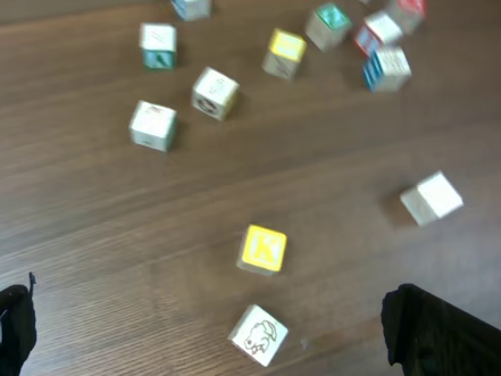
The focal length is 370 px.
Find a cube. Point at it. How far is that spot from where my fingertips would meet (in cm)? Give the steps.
Where the fingertips would meet: pixel (211, 303), depth ≈ 9.5 cm
Cube: pixel (258, 334), depth ≈ 25.6 cm
Ahead = object depth − fingertip depth = 25.6 − 9.5 = 16.1 cm
Right of the fingertips ≈ 3.1 cm
Down from the fingertips ≈ 7.9 cm
Distance = √(ahead² + right² + down²) = √(16.1² + 3.1² + 7.9²) = 18.2 cm
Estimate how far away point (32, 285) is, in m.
0.28
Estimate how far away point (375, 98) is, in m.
0.38
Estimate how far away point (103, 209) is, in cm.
31.3
